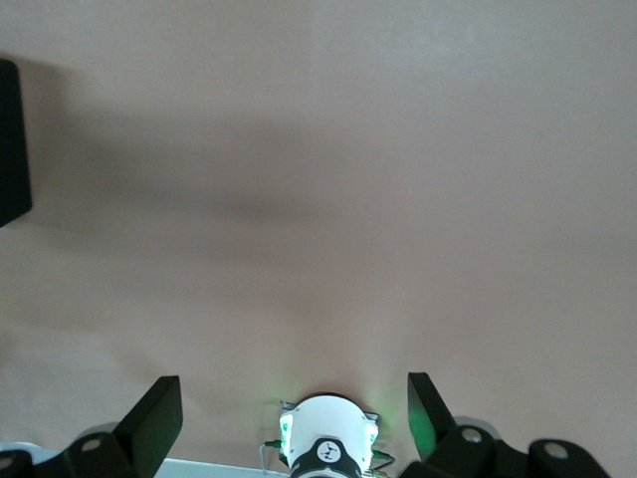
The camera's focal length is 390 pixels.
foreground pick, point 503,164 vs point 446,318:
Point 503,164.
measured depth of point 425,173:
55 cm.
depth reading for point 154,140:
55 cm.
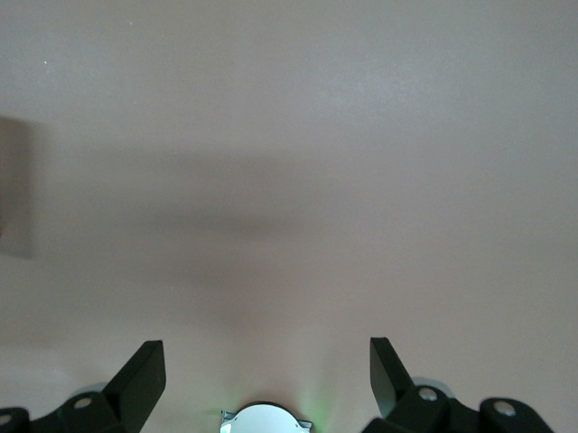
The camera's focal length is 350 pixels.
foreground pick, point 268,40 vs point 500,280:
Point 268,40.
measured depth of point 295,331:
65 cm.
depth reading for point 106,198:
60 cm.
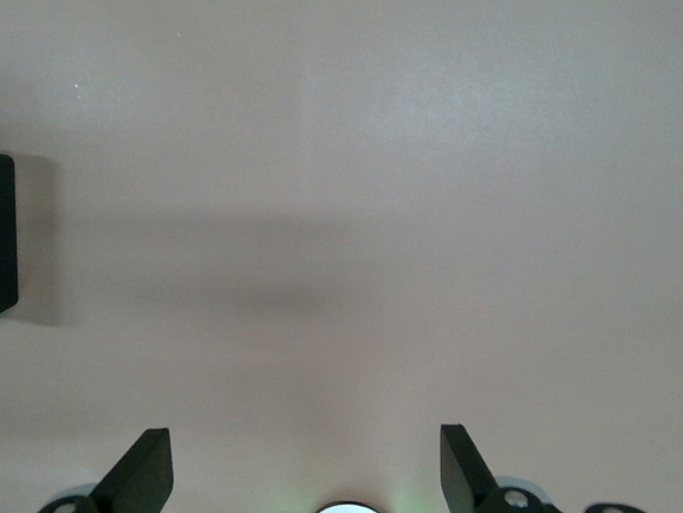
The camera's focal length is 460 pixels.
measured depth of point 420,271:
63 cm.
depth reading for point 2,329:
69 cm.
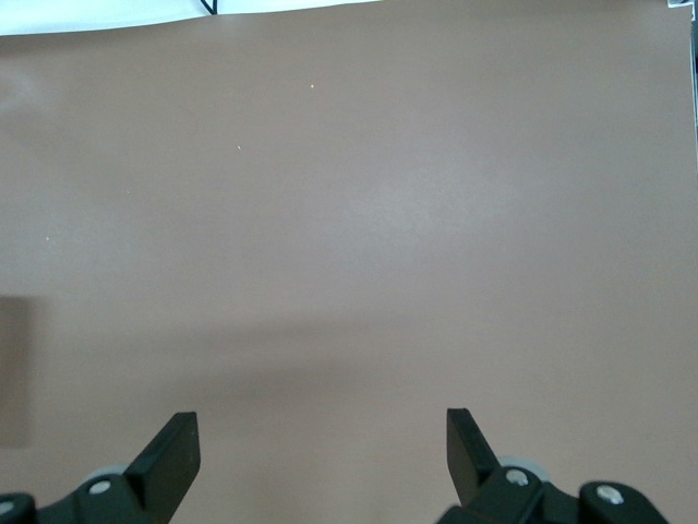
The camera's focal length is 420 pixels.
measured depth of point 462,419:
14 cm.
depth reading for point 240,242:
68 cm.
